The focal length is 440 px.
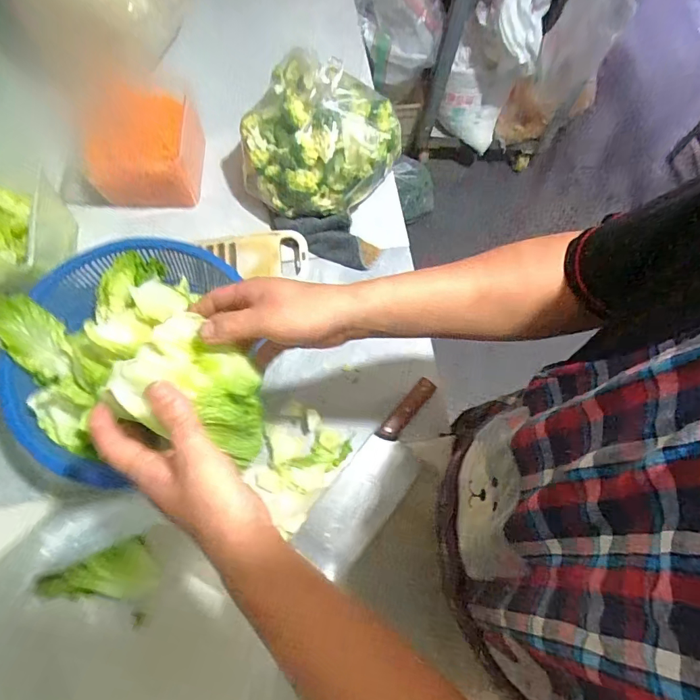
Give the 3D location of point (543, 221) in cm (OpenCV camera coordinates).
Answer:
(103.7, -68.6, 233.1)

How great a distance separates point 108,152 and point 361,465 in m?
0.64

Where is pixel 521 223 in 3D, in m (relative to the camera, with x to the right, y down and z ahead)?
(0.907, -0.665, 2.295)

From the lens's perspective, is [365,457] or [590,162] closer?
[365,457]

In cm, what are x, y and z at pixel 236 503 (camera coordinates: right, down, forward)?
(-8.5, 11.5, 32.6)

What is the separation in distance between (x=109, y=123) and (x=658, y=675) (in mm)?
871

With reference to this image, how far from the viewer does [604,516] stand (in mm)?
263

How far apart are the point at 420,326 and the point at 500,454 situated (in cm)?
13.5

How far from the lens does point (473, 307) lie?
402 millimetres

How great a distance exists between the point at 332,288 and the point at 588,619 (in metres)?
0.30

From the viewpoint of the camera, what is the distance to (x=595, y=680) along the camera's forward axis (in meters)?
0.23

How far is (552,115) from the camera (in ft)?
5.54

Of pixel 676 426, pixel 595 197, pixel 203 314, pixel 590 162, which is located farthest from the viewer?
pixel 595 197

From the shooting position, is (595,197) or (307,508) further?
(595,197)

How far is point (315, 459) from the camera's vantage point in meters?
0.65

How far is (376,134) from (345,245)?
0.604 feet

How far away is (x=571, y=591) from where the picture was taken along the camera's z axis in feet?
0.89

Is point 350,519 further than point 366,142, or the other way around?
point 366,142

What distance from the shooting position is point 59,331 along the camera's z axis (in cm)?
61.5

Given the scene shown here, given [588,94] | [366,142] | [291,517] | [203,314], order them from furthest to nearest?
[588,94]
[366,142]
[291,517]
[203,314]

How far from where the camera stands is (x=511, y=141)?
178.0cm

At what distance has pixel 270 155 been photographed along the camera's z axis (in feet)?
2.31

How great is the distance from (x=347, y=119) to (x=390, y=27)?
0.91 meters
